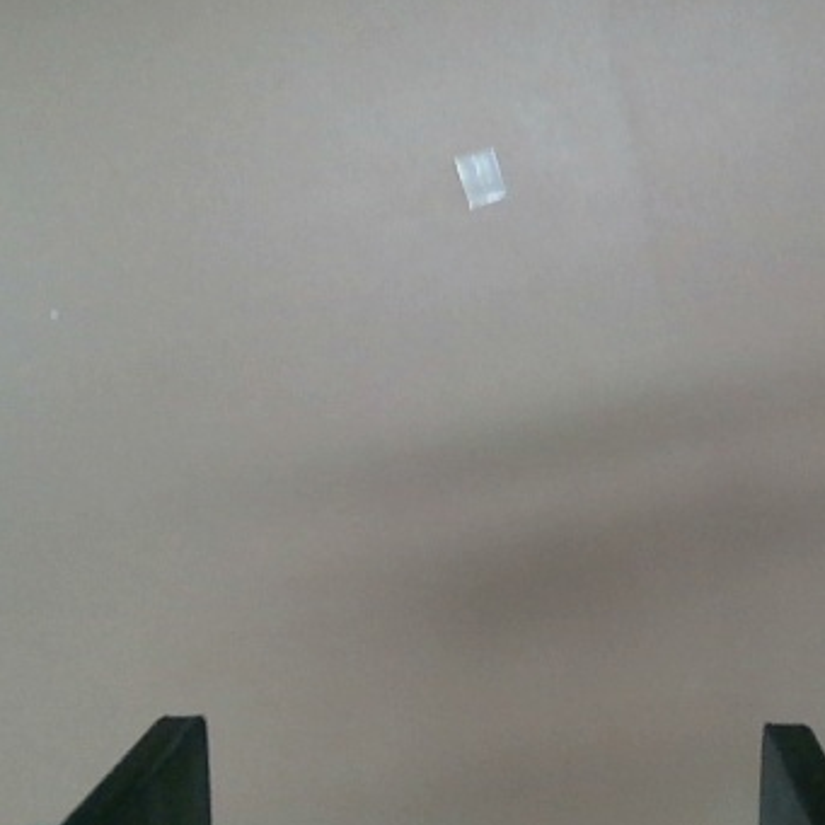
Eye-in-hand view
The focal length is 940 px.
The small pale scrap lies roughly eighteen inches from the fingertips.
